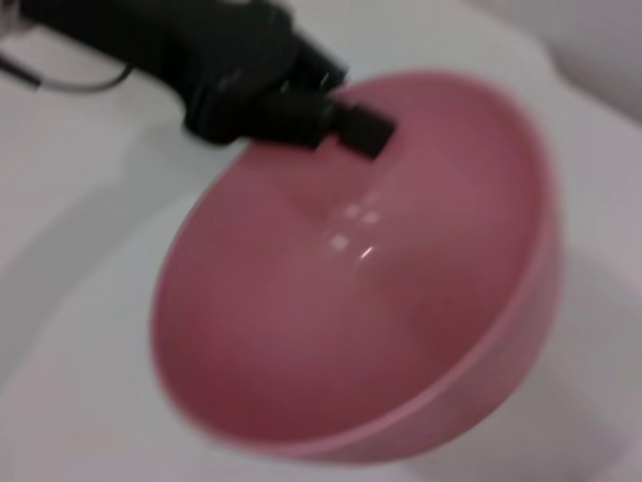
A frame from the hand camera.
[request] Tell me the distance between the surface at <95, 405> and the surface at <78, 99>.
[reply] 29 centimetres
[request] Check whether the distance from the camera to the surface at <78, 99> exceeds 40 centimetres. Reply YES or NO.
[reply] YES
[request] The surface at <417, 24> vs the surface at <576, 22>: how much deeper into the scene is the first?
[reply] 8 centimetres
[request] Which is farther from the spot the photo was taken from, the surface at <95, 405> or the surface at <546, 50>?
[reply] the surface at <546, 50>
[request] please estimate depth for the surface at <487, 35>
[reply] 48 centimetres
